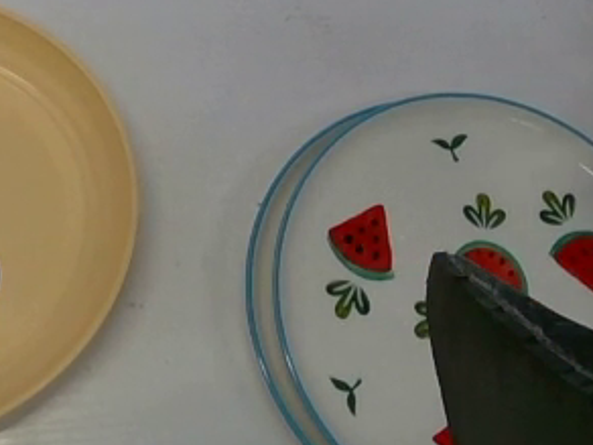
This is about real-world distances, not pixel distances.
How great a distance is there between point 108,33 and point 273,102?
89 millimetres

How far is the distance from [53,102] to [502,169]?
22.0cm

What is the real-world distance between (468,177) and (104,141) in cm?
17.6

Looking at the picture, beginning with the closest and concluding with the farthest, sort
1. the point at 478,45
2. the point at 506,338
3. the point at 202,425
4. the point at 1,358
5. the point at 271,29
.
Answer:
the point at 506,338, the point at 1,358, the point at 202,425, the point at 271,29, the point at 478,45

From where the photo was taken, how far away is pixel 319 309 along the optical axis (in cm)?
35.5

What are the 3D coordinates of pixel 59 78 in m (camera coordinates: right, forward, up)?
(-0.108, 0.355, 0.066)

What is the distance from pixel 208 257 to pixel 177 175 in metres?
0.042

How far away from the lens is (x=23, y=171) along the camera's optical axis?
0.347 metres

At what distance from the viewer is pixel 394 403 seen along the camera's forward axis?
350 mm

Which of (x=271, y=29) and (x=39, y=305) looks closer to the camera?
(x=39, y=305)

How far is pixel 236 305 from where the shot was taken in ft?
1.183

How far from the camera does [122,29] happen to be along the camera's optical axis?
1.282 feet

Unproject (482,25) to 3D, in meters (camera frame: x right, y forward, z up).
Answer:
(0.105, 0.455, 0.112)

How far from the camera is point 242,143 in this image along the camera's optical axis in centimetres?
38.8

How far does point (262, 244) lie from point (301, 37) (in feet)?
0.401

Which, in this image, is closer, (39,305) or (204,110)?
(39,305)

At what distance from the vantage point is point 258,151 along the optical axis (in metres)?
0.389

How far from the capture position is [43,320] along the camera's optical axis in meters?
0.328

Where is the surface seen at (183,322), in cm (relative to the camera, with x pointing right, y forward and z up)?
(-5.0, 35.2, -4.4)

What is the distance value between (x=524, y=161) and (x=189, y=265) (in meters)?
0.176

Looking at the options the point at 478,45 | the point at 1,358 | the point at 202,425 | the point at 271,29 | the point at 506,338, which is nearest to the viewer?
the point at 506,338

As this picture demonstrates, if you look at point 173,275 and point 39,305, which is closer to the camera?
point 39,305

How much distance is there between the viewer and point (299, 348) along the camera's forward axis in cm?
34.8
